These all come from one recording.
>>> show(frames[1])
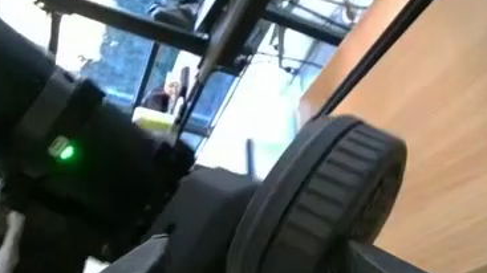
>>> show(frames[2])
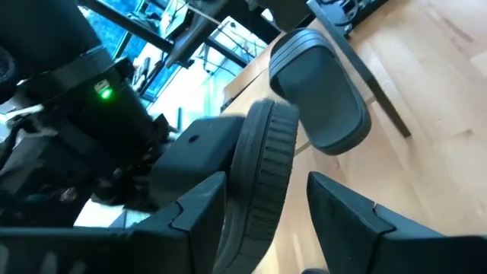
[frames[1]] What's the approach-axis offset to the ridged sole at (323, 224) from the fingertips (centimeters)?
0.6 cm

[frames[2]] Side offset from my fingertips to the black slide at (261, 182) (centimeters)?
left 0.3 cm

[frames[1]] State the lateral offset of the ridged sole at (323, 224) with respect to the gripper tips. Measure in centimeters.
right 1.7 cm

